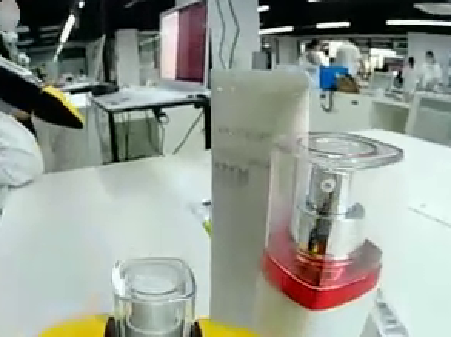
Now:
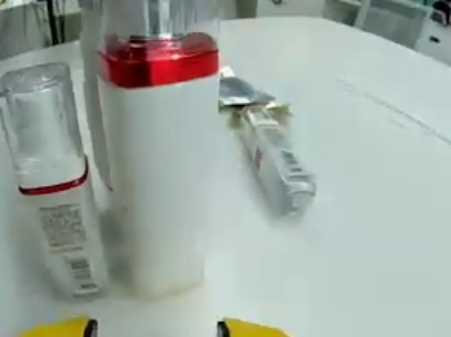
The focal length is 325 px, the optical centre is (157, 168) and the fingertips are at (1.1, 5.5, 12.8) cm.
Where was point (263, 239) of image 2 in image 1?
out of view
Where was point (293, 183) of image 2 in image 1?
[389, 336]
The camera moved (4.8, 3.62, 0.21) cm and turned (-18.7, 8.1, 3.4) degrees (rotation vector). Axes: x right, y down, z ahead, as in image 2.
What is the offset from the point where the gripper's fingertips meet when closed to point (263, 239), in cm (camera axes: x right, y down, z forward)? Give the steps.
Same point in image 1: out of view, so can't triangulate
Estimated depth: about 20.1 cm
Right of the camera: about 7.0 cm
Down from the camera: about 4.6 cm
From the fingertips = (right, down, depth) - fingertips = (7.0, 4.6, 20.1) - (1.1, 5.5, 12.8) = (5.9, -0.9, 7.3) cm
Between the fingers? no
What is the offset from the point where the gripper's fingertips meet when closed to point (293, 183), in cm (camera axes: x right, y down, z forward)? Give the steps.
Same point in image 1: (389, 336)
Lens distortion: too large to triangulate
Estimated depth: about 20.1 cm
Right of the camera: about 9.0 cm
Down from the camera: about 1.0 cm
From the fingertips = (right, down, depth) - fingertips = (9.0, 1.0, 20.1) - (1.1, 5.5, 12.8) = (7.9, -4.5, 7.3) cm
Between the fingers? no
